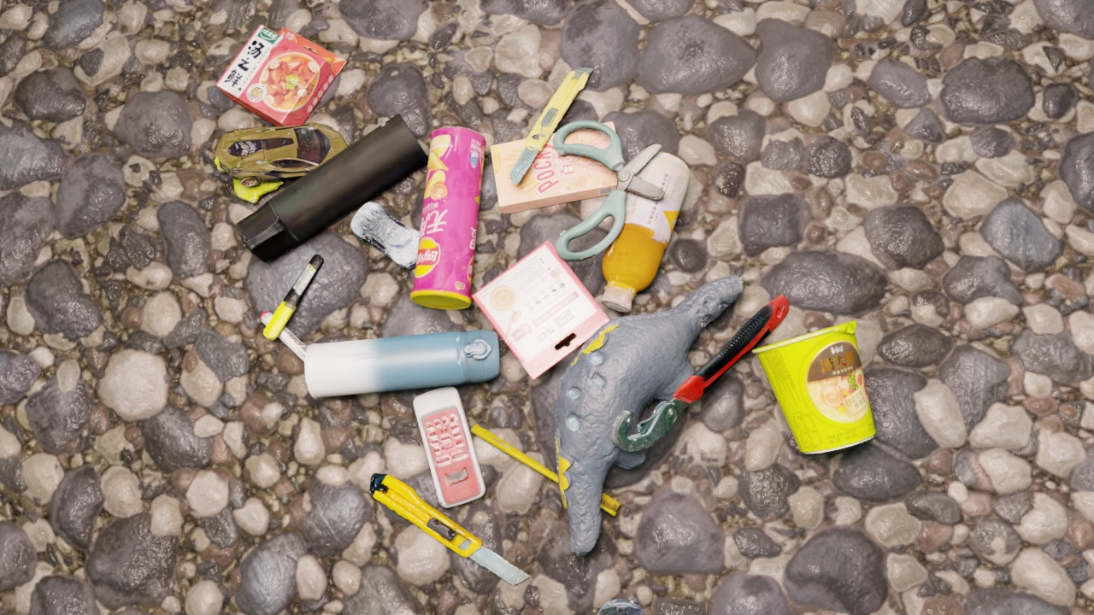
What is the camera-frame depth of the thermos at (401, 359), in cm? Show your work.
Opposite edges: (304, 372), (499, 354)
Physical size across the view ≈ 22.6 cm
Apparent size = √((499 − 304)² + (372 − 354)²) = 196 px
Focal length ≈ 780 px
Depth = focal length × physical size / apparent size = 780 × 22.6 / 196 = 89.9 cm
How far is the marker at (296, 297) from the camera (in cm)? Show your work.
Opposite edges: (321, 257), (266, 338)
Physical size across the view ≈ 12.1 cm
Apparent size = √((321 − 266)² + (338 − 257)²) = 98 px
Depth = focal length × physical size / apparent size = 780 × 12.1 / 98 = 96.3 cm
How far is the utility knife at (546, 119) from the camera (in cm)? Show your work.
Opposite edges: (584, 68), (509, 179)
Physical size across the view ≈ 16.5 cm
Apparent size = √((584 − 509)² + (179 − 68)²) = 134 px
Depth = focal length × physical size / apparent size = 780 × 16.5 / 134 = 96.0 cm
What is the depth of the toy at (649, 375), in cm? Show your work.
Opposite edges: (731, 275), (571, 552)
Physical size across the view ≈ 35.1 cm
Apparent size = √((731 − 571)² + (552 − 275)²) = 320 px
Depth = focal length × physical size / apparent size = 780 × 35.1 / 320 = 85.6 cm
